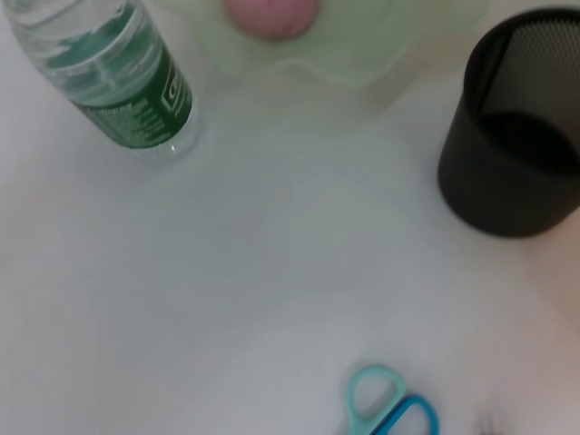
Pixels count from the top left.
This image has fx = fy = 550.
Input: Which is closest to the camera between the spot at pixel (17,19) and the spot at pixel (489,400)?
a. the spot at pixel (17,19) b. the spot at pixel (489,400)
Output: a
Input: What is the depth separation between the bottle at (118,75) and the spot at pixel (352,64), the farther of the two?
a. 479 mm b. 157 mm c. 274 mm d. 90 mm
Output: d
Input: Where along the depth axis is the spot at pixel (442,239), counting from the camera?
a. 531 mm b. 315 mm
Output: b
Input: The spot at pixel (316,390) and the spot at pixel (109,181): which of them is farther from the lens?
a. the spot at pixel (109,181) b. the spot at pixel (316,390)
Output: a
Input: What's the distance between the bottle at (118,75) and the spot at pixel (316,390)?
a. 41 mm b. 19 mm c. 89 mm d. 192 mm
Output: d
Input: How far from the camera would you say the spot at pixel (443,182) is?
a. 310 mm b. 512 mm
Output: a
